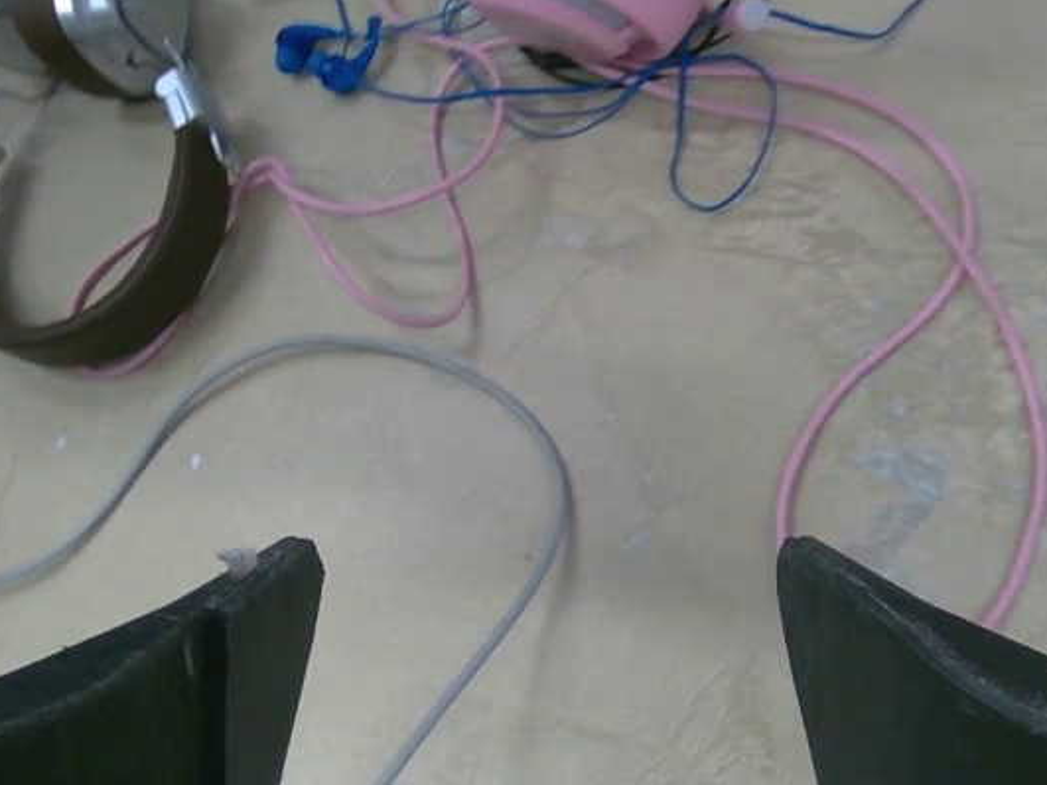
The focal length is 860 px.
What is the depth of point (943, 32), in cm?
33.1
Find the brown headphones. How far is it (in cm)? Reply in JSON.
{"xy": [56, 28], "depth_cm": 35.8}
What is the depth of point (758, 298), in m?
0.32
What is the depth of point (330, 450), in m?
0.35
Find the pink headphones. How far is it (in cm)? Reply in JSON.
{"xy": [600, 20], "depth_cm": 29.1}
